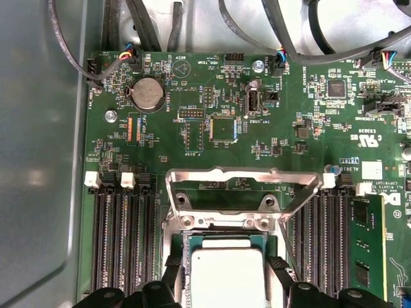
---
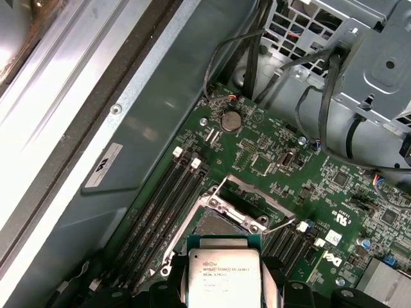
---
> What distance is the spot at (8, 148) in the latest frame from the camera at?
about 28.6 cm
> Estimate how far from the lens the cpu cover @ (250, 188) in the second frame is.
about 25.0 cm
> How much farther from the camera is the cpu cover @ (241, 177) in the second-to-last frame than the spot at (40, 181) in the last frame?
5.3 cm
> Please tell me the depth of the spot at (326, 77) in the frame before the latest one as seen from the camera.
about 16.6 cm
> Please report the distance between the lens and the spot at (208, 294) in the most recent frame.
about 14.1 cm
